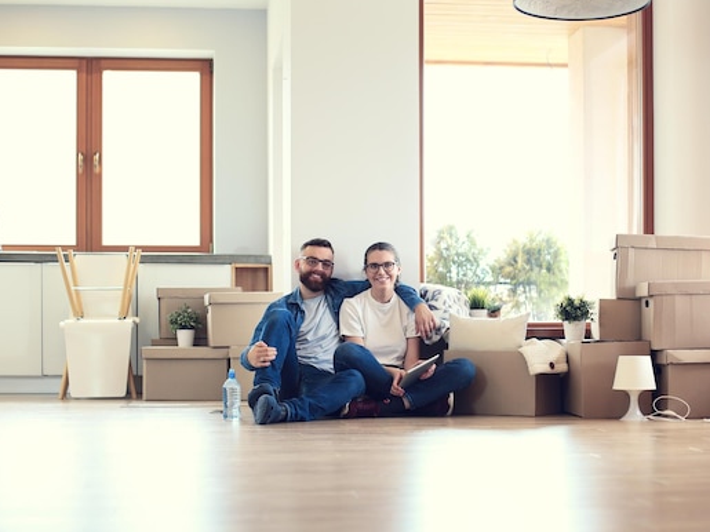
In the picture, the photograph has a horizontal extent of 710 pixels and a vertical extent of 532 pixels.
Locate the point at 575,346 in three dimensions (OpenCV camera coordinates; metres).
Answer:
(1.03, 0.38, 5.24)

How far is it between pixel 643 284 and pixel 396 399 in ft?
4.25

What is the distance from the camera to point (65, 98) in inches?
313

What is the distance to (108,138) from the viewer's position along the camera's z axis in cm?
797

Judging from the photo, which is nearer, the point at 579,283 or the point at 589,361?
the point at 589,361

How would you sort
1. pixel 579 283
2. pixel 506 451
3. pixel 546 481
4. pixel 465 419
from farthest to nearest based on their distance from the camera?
1. pixel 579 283
2. pixel 465 419
3. pixel 506 451
4. pixel 546 481

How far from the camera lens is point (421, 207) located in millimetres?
5874

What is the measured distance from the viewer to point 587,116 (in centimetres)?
626

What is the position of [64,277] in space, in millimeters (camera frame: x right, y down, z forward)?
(-1705, 69, 6593)

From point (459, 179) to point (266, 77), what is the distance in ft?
7.71

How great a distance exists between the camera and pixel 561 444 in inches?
158

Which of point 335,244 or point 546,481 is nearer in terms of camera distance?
point 546,481

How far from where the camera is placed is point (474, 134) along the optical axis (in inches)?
242

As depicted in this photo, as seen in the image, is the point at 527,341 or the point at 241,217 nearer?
the point at 527,341

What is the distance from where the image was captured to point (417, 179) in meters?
5.74

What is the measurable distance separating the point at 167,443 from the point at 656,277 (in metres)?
2.61

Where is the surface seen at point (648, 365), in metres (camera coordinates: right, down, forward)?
(1.30, 0.44, 4.97)

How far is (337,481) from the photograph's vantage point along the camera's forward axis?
3.09 metres

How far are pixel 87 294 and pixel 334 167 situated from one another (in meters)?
1.97

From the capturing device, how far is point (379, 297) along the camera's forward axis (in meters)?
5.36

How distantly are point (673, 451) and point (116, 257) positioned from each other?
4.03 m

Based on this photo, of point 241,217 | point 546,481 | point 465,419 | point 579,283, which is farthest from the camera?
point 241,217

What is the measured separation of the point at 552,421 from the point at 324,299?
4.05 ft
